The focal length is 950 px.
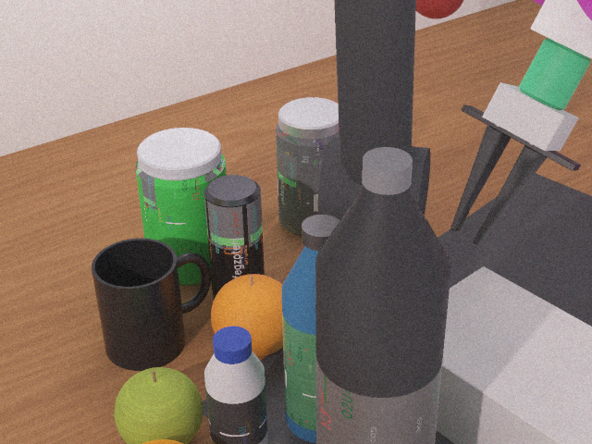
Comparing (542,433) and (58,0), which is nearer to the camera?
(542,433)

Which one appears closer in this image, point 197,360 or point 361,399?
point 361,399

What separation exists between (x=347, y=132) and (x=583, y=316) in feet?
1.029

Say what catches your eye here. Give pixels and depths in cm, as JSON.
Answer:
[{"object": "mug", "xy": [146, 309], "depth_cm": 83.6}, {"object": "bottle", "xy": [380, 314], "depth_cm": 58.4}]

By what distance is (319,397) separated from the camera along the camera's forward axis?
2.182 feet

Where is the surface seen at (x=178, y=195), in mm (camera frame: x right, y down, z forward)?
(-112, -25, 910)

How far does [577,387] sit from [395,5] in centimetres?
32.8

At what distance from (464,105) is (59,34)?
0.560m

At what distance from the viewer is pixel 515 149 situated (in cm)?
119.9

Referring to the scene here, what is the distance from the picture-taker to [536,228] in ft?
3.450

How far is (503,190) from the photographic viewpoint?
0.845 meters

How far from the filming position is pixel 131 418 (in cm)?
75.3

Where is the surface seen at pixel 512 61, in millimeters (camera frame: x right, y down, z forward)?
(324, -240, 1414)

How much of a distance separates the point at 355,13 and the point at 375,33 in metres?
0.022

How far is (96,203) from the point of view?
1.112m

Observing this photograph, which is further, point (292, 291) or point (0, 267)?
point (0, 267)

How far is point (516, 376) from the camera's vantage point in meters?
0.752

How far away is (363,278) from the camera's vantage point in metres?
0.581
